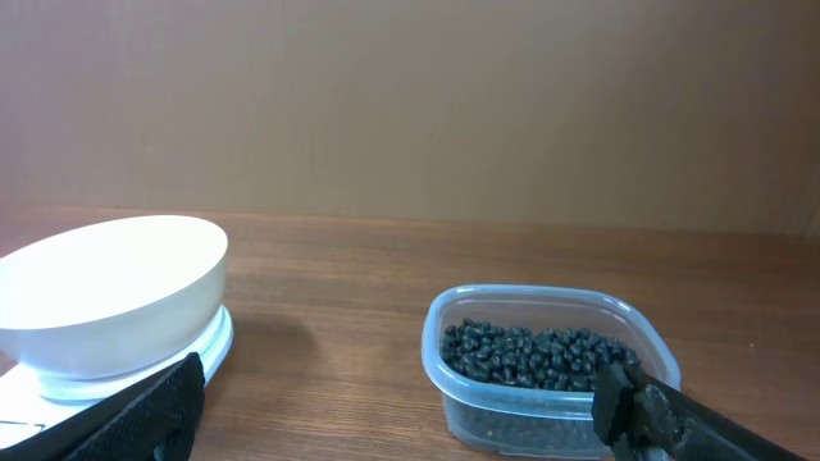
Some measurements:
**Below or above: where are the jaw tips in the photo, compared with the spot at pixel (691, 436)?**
Above

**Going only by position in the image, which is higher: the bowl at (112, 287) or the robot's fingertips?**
The bowl at (112, 287)

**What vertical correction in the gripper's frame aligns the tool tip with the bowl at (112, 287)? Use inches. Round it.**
Down: 5 in

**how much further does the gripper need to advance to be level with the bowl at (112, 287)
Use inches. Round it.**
10 in

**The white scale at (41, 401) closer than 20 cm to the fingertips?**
Nope

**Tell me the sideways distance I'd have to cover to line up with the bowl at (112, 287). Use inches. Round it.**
Left: 11 in

